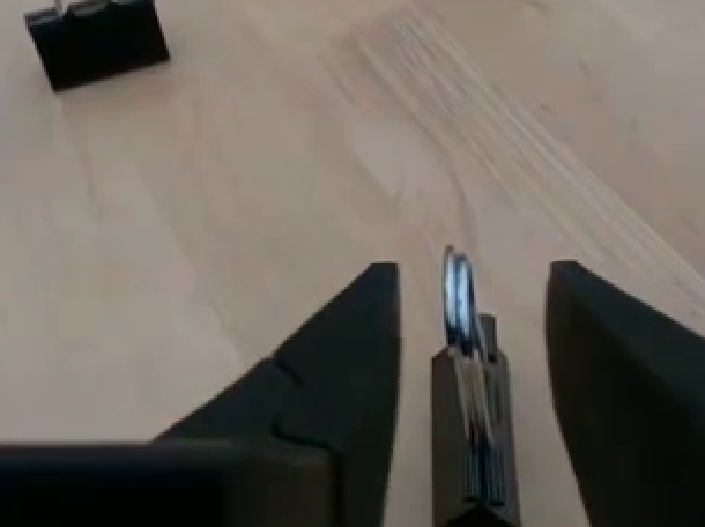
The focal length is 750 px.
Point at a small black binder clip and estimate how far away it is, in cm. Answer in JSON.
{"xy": [477, 507], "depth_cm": 12.3}
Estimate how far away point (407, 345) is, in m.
0.151
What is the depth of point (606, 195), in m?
0.178
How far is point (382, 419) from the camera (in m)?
0.080
